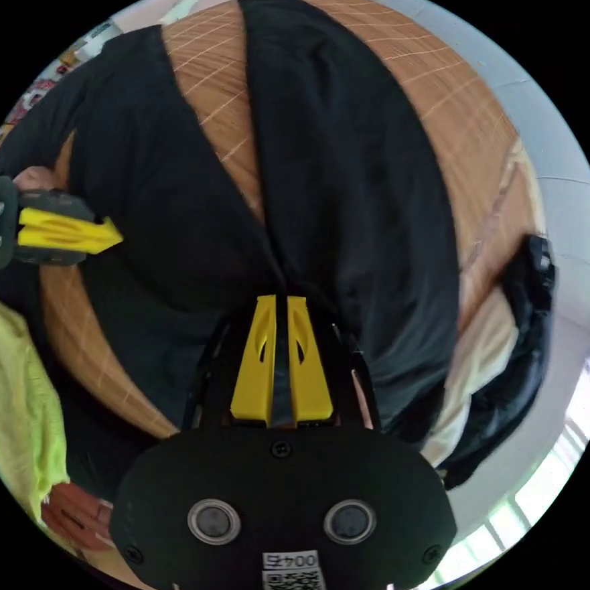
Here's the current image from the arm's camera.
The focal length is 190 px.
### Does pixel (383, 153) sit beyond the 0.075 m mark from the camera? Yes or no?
Yes

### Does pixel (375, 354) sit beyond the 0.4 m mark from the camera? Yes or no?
No

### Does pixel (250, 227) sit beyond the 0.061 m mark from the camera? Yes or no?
Yes

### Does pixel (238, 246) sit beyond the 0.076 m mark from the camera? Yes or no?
Yes

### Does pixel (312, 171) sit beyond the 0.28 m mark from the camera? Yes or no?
No

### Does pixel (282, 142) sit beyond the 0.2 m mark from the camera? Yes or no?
No

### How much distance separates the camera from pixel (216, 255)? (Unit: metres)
0.154 m

